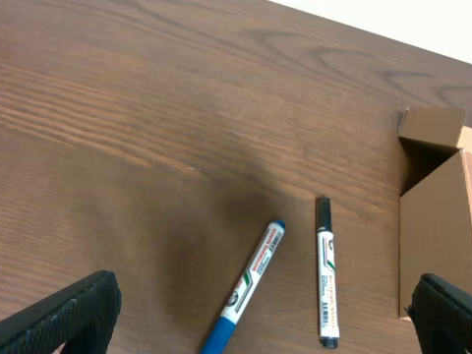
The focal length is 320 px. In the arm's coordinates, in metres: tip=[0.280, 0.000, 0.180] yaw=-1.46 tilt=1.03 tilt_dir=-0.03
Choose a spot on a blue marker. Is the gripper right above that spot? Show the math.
Blue marker: pixel (252, 285)
Going straight down, the gripper lands at: (209, 341)
Error right in the picture ~ 0.031 m
Error up in the picture ~ 0.043 m
Picture right, in the arm's axes = (cos(yaw), sin(yaw)) = (cos(-1.46), sin(-1.46)) = (0.111, -0.994)
Picture up, in the arm's axes = (-sin(yaw), cos(yaw)) = (0.994, 0.111)
Move = error right * picture right + error up * picture up = 0.031 * (0.111, -0.994) + 0.043 * (0.994, 0.111) = (0.046, -0.026) m
Goal = tip + move = (0.280, 0.000) + (0.046, -0.026) = (0.326, -0.026) m
Distance to move = sqrt(0.046**2 + (-0.026)**2) = 0.053 m
Lined up (within 0.02 m)? 0.053 >= 0.02, so no
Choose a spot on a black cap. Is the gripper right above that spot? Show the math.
Black cap: pixel (324, 214)
Going straight down, the gripper lands at: (209, 341)
Error right in the picture ~ 0.102 m
Error up in the picture ~ 0.116 m
Picture right, in the arm's axes = (cos(yaw), sin(yaw)) = (cos(-1.46), sin(-1.46)) = (0.111, -0.994)
Picture up, in the arm's axes = (-sin(yaw), cos(yaw)) = (0.994, 0.111)
Move = error right * picture right + error up * picture up = 0.102 * (0.111, -0.994) + 0.116 * (0.994, 0.111) = (0.127, -0.089) m
Goal = tip + move = (0.280, 0.000) + (0.127, -0.089) = (0.407, -0.089) m
Distance to move = sqrt(0.127**2 + (-0.089)**2) = 0.155 m
Lined up (within 0.02 m)? 0.155 >= 0.02, so no
